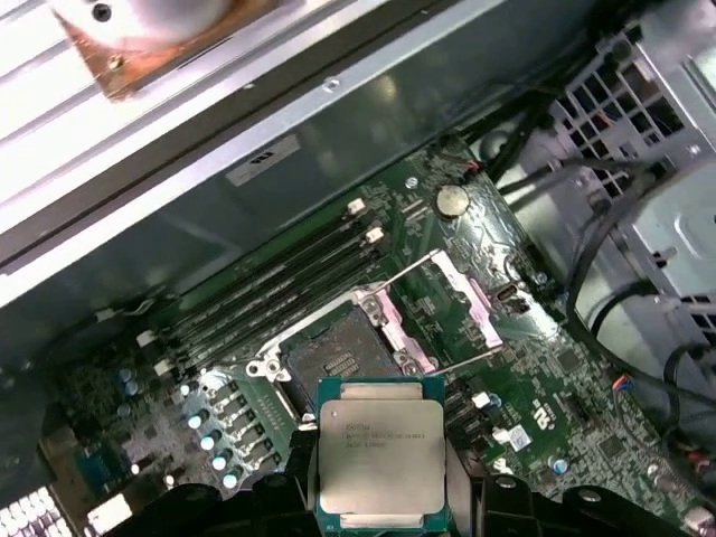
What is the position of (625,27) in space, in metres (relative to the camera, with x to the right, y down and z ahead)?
(0.133, -0.121, 0.216)

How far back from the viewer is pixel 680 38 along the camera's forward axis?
20.5 cm

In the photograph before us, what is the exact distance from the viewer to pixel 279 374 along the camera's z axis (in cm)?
27.1

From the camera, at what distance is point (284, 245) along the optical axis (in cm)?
28.0

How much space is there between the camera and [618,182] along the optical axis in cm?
27.6

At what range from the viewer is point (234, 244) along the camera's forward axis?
0.815ft

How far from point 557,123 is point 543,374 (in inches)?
6.49

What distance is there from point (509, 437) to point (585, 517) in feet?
0.525

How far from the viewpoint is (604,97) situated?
245 millimetres

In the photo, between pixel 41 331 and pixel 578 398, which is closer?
pixel 41 331

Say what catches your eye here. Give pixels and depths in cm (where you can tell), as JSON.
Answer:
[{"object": "board", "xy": [527, 393], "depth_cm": 27.4}, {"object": "thin wire lever", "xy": [492, 350]}, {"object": "cover", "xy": [478, 307], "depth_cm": 27.6}]

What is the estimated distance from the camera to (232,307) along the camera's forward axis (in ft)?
0.900

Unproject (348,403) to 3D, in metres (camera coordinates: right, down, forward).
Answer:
(-0.002, 0.045, 0.153)

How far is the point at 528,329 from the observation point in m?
0.277

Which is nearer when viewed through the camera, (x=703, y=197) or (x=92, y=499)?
(x=703, y=197)

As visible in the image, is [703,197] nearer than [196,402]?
Yes

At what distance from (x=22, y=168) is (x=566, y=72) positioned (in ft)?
1.198

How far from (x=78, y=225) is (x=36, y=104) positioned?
249 millimetres
